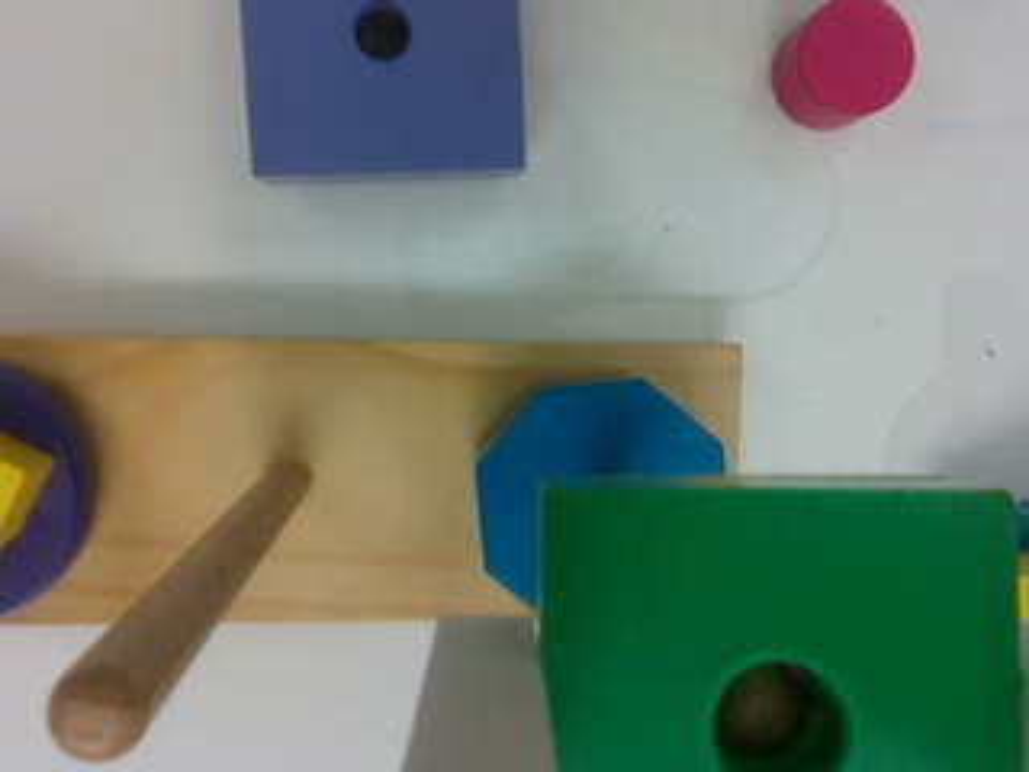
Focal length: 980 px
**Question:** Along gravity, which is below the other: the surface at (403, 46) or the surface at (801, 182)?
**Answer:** It's the surface at (801, 182).

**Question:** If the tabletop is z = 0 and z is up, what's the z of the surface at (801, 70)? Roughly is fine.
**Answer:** It's 24 millimeters up.

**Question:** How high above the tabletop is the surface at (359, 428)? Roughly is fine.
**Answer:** It's 16 millimeters up.

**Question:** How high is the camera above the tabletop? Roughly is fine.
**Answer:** The camera is at 319 millimeters.

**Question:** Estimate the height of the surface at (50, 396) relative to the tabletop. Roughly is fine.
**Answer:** It's 23 millimeters up.

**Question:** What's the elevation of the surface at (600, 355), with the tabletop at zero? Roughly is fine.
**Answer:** It's 15 millimeters up.

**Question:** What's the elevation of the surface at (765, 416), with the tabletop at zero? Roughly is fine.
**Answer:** Its height is 0 millimeters.

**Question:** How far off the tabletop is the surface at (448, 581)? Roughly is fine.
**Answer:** It's 17 millimeters up.

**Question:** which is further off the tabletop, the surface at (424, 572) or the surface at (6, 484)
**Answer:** It's the surface at (6, 484).

